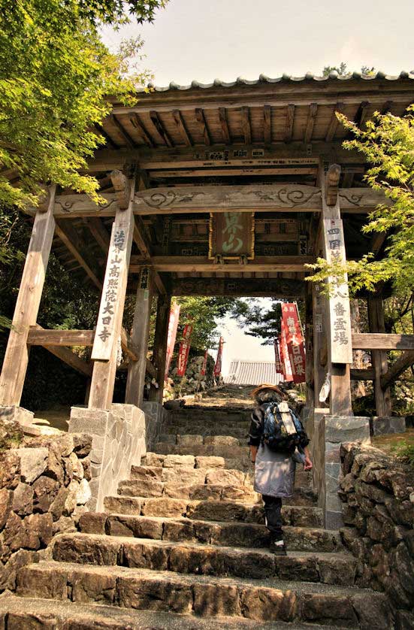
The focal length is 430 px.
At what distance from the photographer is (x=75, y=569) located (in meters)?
4.16

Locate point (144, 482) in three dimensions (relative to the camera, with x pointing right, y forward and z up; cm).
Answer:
(-89, 608, -239)

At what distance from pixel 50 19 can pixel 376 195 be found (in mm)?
5476

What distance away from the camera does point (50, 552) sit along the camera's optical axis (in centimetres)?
456

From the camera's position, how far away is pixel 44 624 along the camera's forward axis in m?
3.47

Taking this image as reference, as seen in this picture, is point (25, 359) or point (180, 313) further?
point (180, 313)

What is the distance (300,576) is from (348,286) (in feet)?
12.6

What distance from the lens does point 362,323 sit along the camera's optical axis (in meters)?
16.3

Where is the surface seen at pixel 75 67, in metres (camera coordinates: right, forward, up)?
(-1.38, 4.46, 2.59)

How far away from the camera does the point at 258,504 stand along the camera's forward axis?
5500 mm

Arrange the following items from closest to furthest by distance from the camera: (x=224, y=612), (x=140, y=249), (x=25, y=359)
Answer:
(x=224, y=612)
(x=25, y=359)
(x=140, y=249)

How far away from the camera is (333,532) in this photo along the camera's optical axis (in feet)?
15.8

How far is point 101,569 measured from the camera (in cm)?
424

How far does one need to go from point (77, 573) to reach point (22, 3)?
17.6 feet

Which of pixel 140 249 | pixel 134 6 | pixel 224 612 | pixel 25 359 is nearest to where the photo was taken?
pixel 224 612

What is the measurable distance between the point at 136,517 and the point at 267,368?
3144 cm

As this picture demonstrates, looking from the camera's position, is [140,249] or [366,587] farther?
[140,249]

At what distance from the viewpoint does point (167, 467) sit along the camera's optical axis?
684 centimetres

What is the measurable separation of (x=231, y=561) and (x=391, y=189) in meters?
4.79

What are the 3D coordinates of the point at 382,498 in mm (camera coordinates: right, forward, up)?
(1608, 3891, -1681)

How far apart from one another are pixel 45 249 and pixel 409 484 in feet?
21.5

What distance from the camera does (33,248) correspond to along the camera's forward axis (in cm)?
746

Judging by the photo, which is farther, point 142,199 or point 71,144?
point 142,199
